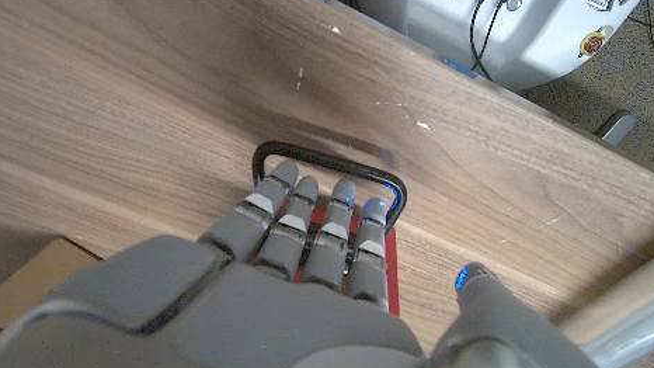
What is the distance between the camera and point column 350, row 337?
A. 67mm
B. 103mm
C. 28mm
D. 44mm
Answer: A
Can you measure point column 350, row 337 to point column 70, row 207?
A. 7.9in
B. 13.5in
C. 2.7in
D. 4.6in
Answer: B
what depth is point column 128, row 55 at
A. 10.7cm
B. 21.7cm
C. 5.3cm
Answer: B
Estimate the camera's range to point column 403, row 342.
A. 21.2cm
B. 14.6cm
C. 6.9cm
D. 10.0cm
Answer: C
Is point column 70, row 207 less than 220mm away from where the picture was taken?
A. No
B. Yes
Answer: A
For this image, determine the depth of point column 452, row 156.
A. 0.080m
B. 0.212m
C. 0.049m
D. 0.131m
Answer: B
